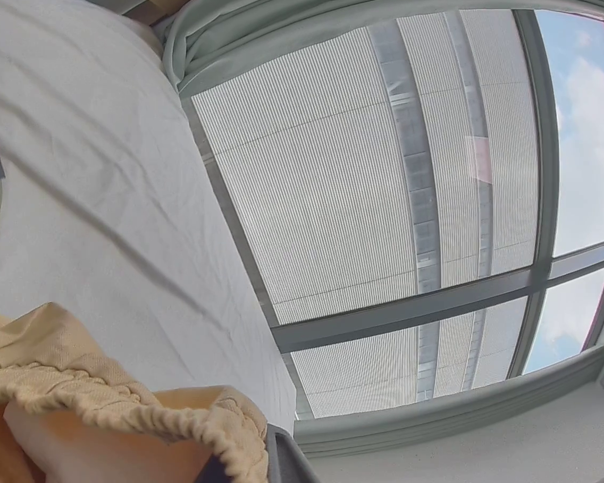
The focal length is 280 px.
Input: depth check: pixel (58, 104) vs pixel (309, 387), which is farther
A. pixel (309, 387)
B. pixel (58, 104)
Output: A. pixel (309, 387)
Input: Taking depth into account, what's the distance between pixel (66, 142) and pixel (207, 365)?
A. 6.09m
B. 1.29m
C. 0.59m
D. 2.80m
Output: C. 0.59m
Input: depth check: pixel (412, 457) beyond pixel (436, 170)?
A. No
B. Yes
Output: B. Yes
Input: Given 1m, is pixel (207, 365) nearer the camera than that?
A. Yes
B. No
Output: A. Yes
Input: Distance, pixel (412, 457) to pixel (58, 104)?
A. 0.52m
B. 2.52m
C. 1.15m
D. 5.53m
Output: B. 2.52m
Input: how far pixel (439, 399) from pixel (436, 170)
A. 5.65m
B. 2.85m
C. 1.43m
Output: C. 1.43m
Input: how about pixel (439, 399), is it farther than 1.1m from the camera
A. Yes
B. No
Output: A. Yes
